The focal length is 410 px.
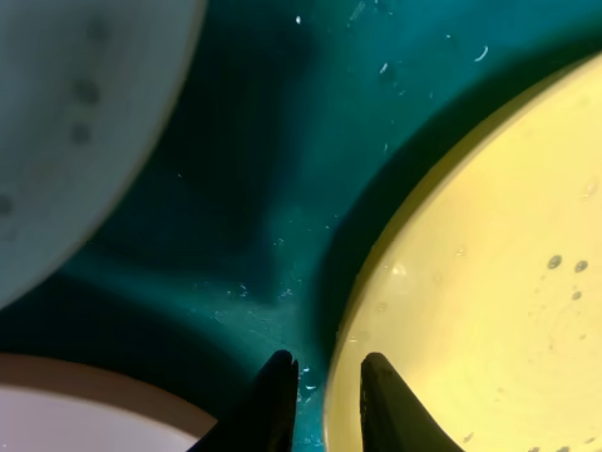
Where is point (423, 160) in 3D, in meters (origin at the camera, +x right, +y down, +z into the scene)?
(0.029, -0.015, 0.094)

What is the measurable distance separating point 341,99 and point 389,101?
0.035 ft

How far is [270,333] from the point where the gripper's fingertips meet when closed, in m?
0.022

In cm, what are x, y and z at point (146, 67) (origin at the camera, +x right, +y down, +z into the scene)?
(-2.8, -2.9, 7.6)

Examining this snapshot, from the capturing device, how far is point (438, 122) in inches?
3.56

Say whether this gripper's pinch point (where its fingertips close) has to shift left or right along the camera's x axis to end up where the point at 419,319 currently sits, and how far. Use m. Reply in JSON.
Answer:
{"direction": "right", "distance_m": 0.027}

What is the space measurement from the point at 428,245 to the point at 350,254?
0.78 inches

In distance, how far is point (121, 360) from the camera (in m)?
0.108

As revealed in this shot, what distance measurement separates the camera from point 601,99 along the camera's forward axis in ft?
0.296

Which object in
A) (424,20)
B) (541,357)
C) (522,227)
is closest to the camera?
(424,20)

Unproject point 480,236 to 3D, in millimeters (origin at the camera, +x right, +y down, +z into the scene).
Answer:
(47, 3, 102)

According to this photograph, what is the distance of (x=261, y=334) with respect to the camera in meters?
0.111

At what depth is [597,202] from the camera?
0.103m

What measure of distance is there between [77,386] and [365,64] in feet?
0.305

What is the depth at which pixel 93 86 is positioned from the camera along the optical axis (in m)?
0.077

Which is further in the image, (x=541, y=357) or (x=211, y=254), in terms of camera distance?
(x=541, y=357)

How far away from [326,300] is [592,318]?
0.286ft

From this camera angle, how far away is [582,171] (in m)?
0.098

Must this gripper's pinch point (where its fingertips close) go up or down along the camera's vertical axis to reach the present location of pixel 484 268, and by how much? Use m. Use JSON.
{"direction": "up", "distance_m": 0.023}

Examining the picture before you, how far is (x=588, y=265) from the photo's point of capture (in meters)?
0.112

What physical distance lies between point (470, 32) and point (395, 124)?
0.024 m

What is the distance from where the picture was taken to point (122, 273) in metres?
0.099

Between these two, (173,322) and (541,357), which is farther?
(541,357)

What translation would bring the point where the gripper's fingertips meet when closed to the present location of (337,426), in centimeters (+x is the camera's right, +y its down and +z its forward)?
(0.6, 2.7, 2.8)

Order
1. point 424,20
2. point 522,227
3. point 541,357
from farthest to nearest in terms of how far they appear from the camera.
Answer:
point 541,357, point 522,227, point 424,20

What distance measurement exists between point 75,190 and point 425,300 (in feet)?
0.282

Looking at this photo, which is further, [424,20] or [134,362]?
[134,362]
